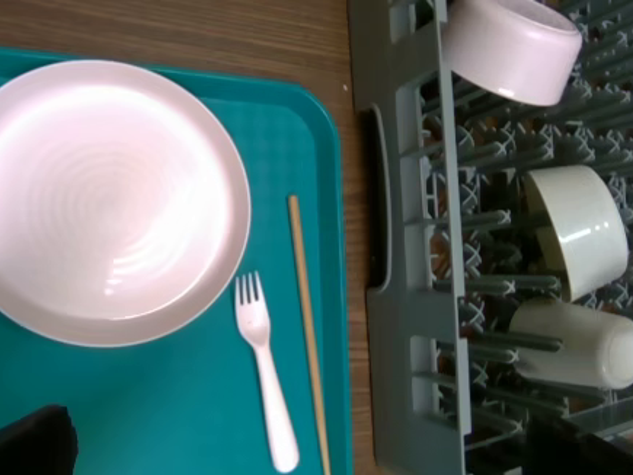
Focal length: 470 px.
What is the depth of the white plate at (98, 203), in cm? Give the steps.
True span ≈ 18.3 cm
Edge pixels: (96, 61), (96, 346)
Span in the image = 346 - 61 = 285 px
Distance from the camera = focal length × true span / span in the image = 470 × 18.3 / 285 = 30.2 cm
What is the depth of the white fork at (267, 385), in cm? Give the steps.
True span ≈ 15.8 cm
Edge pixels: (243, 275), (286, 473)
Span in the image = √((286 - 243)² + (473 - 275)²) = 203 px
Distance from the camera = focal length × true span / span in the image = 470 × 15.8 / 203 = 36.6 cm
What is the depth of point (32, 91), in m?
0.292
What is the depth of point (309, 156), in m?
0.386
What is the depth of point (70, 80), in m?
0.301
